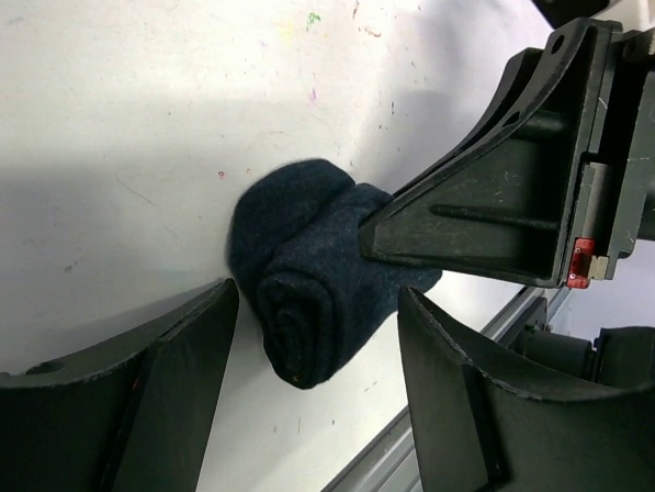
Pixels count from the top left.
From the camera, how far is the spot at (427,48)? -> 9.8 inches
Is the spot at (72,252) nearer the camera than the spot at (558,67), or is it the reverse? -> The spot at (72,252)
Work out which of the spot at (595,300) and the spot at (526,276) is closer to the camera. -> The spot at (526,276)
